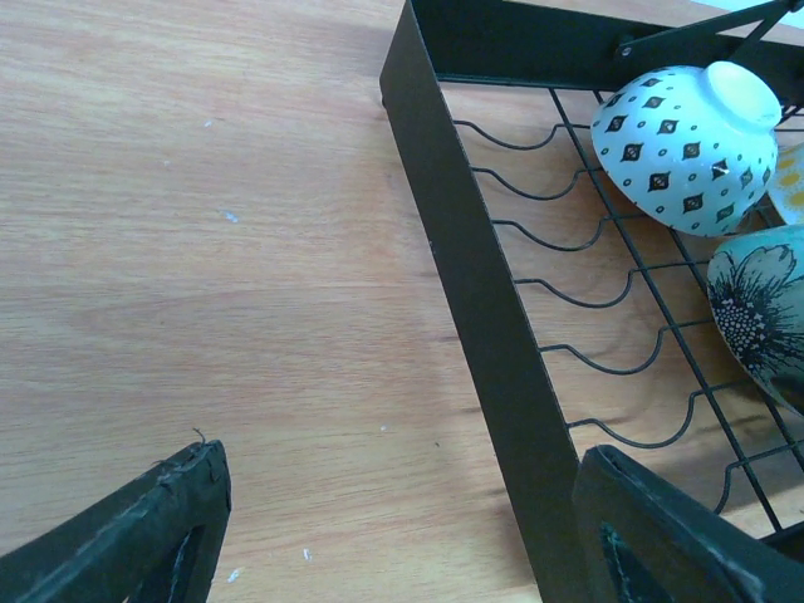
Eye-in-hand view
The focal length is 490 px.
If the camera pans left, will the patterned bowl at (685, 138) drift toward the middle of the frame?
no
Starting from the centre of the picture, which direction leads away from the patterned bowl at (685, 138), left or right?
left
